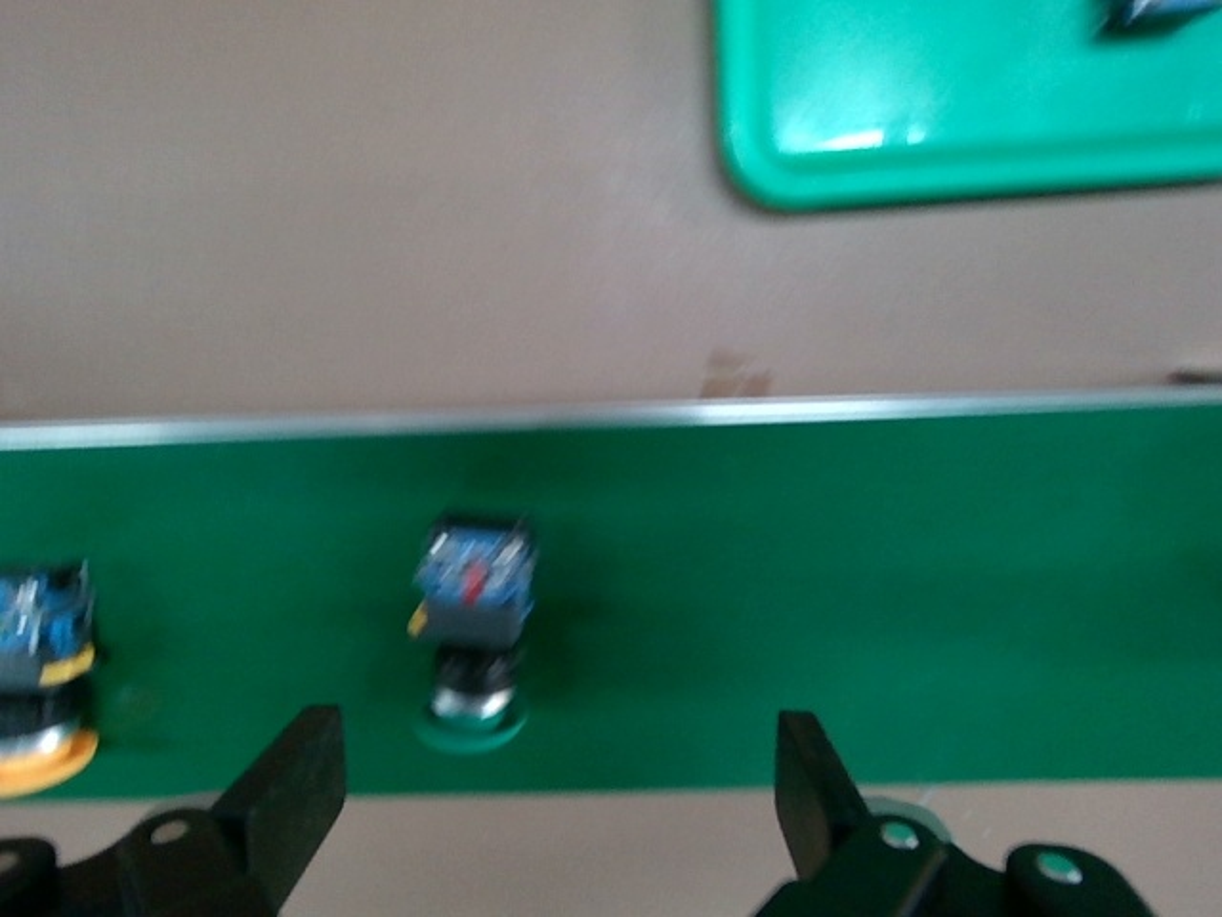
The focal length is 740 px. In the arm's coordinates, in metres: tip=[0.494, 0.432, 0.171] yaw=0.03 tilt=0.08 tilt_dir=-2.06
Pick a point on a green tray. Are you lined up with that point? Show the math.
Green tray: at (860, 104)
Going straight down, the gripper lands at: (594, 571)
Gap right in the picture ≈ 0.107 m
Gap up in the picture ≈ 0.176 m
Picture right, in the arm's axes = (cos(yaw), sin(yaw)) = (cos(0.03), sin(0.03)) = (1.000, 0.030)
Picture up, in the arm's axes = (-sin(yaw), cos(yaw)) = (-0.030, 1.000)
Move = gap right × picture right + gap up × picture up = 0.107 × (1.000, 0.030) + 0.176 × (-0.030, 1.000) = (0.102, 0.179) m
New position = tip + move = (0.494, 0.432) + (0.102, 0.179) = (0.596, 0.611) m
Distance to move = √(0.102² + 0.179²) = 0.206 m
Lined up (within 0.02 m)? 0.206 ≥ 0.02, so no
